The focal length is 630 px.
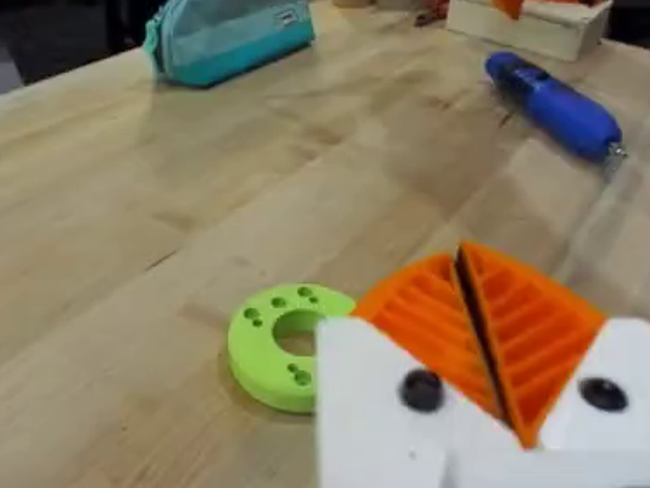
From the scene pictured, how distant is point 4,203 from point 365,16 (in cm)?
53.5

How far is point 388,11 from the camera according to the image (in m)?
0.837

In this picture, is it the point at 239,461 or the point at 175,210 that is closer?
the point at 239,461

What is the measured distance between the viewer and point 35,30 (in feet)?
8.258

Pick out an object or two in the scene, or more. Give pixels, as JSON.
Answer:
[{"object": "pale wooden block", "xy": [528, 19]}]

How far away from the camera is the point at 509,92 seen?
2.142 ft

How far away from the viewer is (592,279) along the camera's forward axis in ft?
1.463

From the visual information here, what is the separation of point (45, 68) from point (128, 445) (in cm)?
227.4

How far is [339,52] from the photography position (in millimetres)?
722

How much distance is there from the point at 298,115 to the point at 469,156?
6.46 inches

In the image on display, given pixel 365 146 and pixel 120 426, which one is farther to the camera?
pixel 365 146

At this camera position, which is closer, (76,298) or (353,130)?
(76,298)

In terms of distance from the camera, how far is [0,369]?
34.8 centimetres

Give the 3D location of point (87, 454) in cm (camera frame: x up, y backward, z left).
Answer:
(-10.4, -31.2, 11.8)

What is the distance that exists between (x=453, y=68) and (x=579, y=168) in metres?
0.216

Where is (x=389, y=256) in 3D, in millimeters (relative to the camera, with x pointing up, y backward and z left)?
(-9, -447, -46)

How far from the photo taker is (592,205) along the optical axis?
517mm

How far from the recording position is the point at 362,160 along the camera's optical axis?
545 mm
